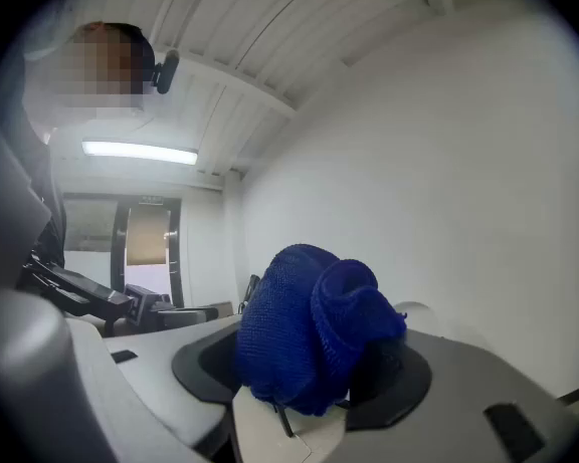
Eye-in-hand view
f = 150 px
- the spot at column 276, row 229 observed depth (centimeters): 144.4
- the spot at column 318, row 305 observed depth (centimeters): 7.3
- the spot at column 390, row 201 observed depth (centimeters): 69.8
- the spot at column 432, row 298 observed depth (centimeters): 48.2
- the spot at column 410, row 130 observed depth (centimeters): 61.2
